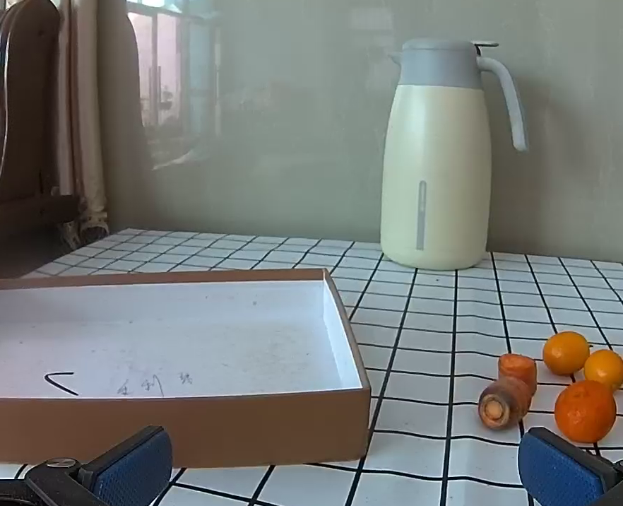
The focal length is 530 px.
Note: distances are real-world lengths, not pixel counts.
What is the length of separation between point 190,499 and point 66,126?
72.9 centimetres

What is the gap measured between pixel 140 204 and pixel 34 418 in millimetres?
640

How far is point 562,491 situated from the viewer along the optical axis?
101mm

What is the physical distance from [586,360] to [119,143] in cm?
76.6

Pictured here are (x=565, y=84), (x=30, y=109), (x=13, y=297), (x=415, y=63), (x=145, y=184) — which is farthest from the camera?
(x=145, y=184)

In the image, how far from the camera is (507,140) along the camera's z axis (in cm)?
67.3

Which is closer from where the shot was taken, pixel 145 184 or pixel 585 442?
pixel 585 442

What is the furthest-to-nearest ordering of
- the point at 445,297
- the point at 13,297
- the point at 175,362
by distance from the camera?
1. the point at 445,297
2. the point at 13,297
3. the point at 175,362

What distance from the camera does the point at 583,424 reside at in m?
0.265

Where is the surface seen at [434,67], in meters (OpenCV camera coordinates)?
(0.135, -0.211, 0.558)

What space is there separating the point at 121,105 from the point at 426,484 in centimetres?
77.5

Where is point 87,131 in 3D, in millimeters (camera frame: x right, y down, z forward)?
(-369, -206, 801)

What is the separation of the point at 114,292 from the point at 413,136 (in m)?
0.359

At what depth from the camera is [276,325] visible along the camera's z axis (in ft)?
1.463

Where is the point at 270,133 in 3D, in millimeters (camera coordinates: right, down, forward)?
(-62, -176, 765)

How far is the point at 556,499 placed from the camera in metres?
0.103

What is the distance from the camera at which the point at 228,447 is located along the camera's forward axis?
26.5 cm

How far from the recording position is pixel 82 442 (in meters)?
0.257

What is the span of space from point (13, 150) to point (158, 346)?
49.7 cm

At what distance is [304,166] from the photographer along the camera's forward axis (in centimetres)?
76.2

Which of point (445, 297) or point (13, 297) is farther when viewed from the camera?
point (445, 297)

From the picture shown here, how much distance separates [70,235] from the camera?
821mm

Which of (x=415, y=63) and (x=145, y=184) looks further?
(x=145, y=184)
